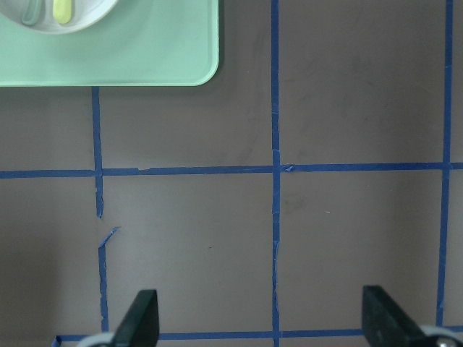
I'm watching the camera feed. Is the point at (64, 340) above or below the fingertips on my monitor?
below
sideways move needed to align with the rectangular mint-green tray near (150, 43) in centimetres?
left by 12.4 centimetres
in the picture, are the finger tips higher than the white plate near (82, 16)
no
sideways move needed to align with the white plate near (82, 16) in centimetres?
left by 21.1 centimetres
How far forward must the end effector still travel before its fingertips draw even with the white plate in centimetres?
30.1 centimetres
